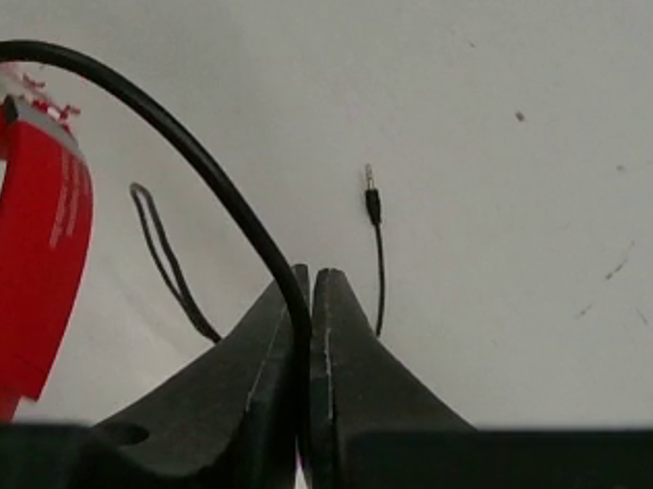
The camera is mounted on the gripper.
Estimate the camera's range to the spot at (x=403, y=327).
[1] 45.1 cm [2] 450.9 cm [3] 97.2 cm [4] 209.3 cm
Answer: 1
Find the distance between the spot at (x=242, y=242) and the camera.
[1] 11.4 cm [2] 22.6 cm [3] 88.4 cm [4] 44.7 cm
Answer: 4
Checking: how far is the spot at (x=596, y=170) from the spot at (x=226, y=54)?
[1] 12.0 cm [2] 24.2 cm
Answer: 2
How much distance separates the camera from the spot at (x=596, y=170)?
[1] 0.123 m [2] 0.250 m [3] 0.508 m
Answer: 3
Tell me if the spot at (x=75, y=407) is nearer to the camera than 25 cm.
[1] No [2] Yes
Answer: 1
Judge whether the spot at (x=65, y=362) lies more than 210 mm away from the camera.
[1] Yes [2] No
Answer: 1
